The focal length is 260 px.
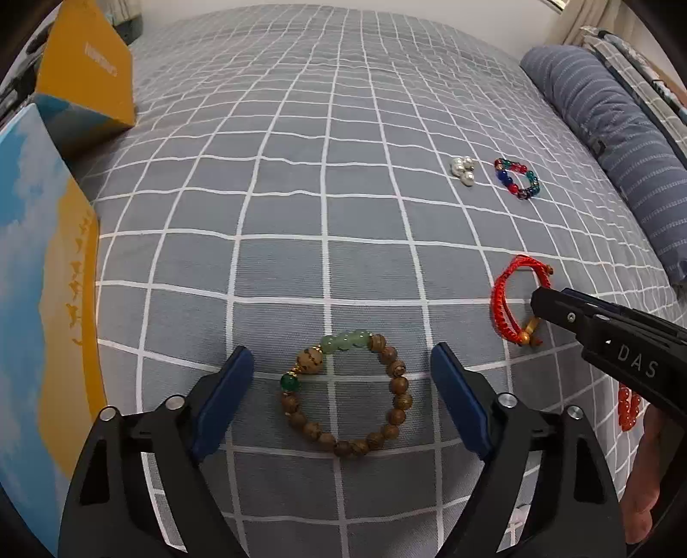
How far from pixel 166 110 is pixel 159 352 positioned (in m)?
0.299

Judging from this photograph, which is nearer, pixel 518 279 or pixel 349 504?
pixel 349 504

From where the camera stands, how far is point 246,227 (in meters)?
0.145

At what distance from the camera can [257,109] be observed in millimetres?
215

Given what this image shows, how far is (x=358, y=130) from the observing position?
0.210m

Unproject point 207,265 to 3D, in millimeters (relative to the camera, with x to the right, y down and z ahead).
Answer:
(-72, -9, 130)

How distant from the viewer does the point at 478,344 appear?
0.127 m

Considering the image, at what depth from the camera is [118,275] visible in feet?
0.390

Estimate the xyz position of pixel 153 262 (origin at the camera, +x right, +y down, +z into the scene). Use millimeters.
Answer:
(-109, -12, 125)

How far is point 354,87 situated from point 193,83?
0.245 m

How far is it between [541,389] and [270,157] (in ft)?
0.806

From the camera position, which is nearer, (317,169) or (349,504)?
(349,504)

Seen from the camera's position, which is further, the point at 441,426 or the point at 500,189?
the point at 500,189

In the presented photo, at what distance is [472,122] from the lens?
27.0 cm

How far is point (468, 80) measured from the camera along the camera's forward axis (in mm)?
396

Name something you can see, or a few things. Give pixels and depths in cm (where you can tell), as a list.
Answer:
- wooden bead bracelet (348, 393)
- grey checked bedspread (326, 180): 17.0 cm
- striped blue pillow (610, 142)

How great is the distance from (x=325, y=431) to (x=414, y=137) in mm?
244

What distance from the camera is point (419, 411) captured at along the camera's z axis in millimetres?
112
